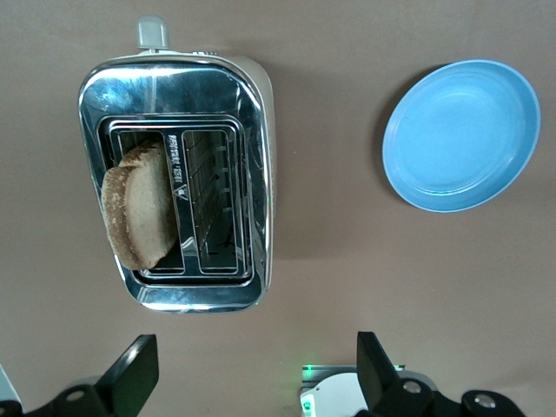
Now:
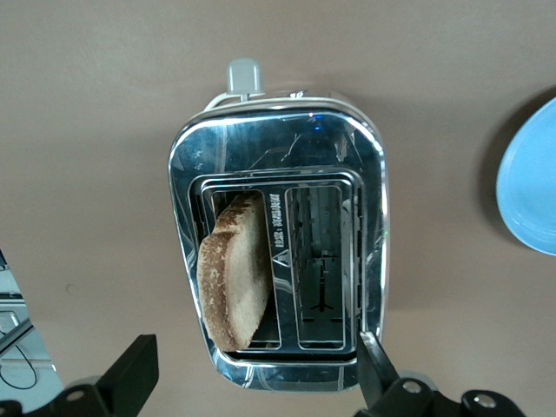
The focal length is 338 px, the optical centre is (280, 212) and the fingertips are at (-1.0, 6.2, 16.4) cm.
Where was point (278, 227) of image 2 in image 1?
[177, 164]
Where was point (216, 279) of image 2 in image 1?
[118, 202]
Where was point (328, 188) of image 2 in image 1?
[219, 133]
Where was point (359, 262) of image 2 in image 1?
[246, 197]
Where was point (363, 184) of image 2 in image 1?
[244, 130]
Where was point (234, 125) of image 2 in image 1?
[135, 73]
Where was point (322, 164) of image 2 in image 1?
[211, 111]
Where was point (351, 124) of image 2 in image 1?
[233, 78]
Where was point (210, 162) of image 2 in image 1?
[115, 105]
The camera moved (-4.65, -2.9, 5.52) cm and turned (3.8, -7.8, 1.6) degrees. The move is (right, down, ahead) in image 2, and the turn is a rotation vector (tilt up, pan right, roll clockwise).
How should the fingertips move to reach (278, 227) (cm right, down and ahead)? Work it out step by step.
In image 1: (177, 164)
Lens distortion: small
Without the rotation = (177, 164) rotated by (-3.8, 7.8, -1.6) degrees = (225, 190)
Shift in x = 225 - 278 = -53 px
Pixels from centre = 225 - 280 = -55 px
Depth = (focal length * move right - pixels from centre * move ahead) / shift = (338 * (-4.65) - (-55) * 5.52) / (-53) = (-1571.7 - (-303.6)) / (-53) = -1268.1 / (-53) = 23.9 cm
Right of the camera = (x - centre x) * depth / focal length = (278 - 280) * 23.9 / 338 = -0.1 cm
Down from the camera = (y - centre y) * depth / focal length = (227 - 212) * 23.9 / 338 = 1.1 cm
Offset = (right, down, depth) - fingertips = (-0.1, 1.1, 23.9) - (-1.0, 6.2, 16.4) = (0.9, -5.1, 7.5) cm
Between the fingers? no
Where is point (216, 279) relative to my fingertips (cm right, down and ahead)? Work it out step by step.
In image 1: (118, 202)
Lens distortion: small
Without the rotation = (118, 202) rotated by (-3.8, 7.8, -1.6) degrees = (171, 228)
Shift in y = 228 - 279 = -51 px
Pixels from centre = 228 - 212 = 16 px
Depth = (focal length * move down - pixels from centre * move ahead) / shift = (338 * (-2.9) - 16 * 5.52) / (-51) = (-980.2 - 88.32) / (-51) = -1068.52 / (-51) = 21.0 cm
Right of the camera = (x - centre x) * depth / focal length = (216 - 280) * 21.0 / 338 = -4.0 cm
Down from the camera = (y - centre y) * depth / focal length = (279 - 212) * 21.0 / 338 = 4.2 cm
Offset = (right, down, depth) - fingertips = (-4.0, 4.2, 21.0) - (-1.0, 6.2, 16.4) = (-3.0, -2.0, 4.6) cm
Between the fingers? no
